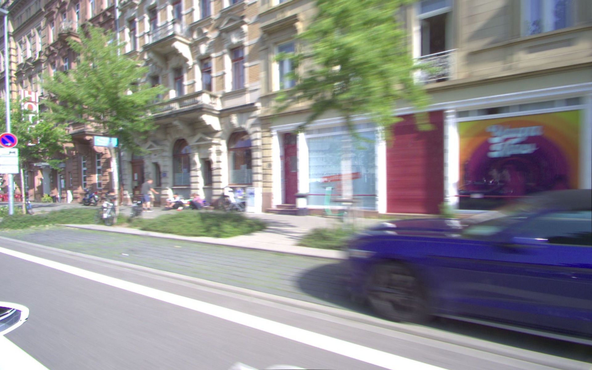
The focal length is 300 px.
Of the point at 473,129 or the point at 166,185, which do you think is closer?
the point at 473,129

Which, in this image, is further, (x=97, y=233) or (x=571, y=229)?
(x=97, y=233)

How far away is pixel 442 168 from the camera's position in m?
10.2

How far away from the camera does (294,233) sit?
8.57 metres

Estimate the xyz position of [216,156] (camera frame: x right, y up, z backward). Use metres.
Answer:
(-4.12, 1.72, -15.66)

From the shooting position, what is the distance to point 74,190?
81.4 feet

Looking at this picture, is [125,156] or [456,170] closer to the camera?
[456,170]

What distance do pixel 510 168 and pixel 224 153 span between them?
474 inches

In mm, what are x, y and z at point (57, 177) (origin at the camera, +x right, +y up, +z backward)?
(-21312, 1161, -26977)

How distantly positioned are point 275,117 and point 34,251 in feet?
23.0

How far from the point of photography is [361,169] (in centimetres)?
1184

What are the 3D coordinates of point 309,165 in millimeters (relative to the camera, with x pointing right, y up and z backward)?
(584, 1070, -13127)

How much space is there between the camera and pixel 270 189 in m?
13.8

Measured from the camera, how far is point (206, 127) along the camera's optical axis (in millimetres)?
16020

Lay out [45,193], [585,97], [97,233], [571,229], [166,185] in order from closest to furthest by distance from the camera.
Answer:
[571,229] < [585,97] < [97,233] < [166,185] < [45,193]

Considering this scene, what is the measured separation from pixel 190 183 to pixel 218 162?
3006mm

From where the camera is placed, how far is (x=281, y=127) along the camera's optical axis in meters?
13.4

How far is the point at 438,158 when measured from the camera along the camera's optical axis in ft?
33.6

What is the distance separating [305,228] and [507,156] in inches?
257

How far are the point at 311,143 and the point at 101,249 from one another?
335 inches

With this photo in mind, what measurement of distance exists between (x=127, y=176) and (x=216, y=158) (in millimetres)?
8674

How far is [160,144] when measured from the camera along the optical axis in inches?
715

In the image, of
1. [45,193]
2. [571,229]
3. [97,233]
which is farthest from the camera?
[45,193]
